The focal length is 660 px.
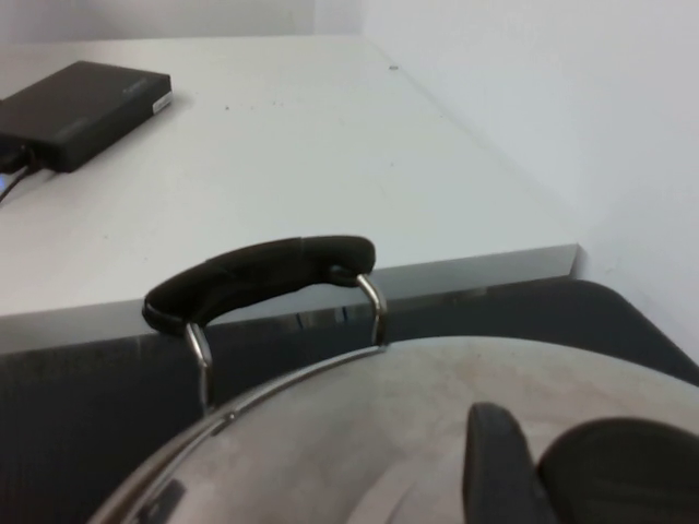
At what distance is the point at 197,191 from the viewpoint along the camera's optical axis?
585 mm

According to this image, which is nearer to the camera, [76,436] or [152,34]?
[76,436]

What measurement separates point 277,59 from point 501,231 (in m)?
0.482

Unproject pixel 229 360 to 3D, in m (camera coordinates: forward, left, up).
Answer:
(0.383, 0.068, -0.049)

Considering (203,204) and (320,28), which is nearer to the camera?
(203,204)

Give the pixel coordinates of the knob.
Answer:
[623, 469]

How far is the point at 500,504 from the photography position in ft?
0.273

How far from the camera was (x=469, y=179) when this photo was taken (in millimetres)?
628

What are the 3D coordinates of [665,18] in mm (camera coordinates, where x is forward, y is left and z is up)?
(429, -205, 166)

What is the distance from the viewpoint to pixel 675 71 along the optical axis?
1.410ft

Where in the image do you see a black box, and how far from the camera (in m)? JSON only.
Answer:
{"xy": [82, 109], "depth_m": 0.647}

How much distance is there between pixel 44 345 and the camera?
17.85 inches

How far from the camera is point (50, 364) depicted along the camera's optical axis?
376mm

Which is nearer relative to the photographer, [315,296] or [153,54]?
[315,296]

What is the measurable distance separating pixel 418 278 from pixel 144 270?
20.2 cm

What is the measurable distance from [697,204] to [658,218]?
0.036 meters

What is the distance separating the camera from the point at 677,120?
434 mm

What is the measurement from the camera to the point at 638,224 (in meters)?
0.481

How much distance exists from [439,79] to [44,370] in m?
0.551

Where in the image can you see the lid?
(360, 426)
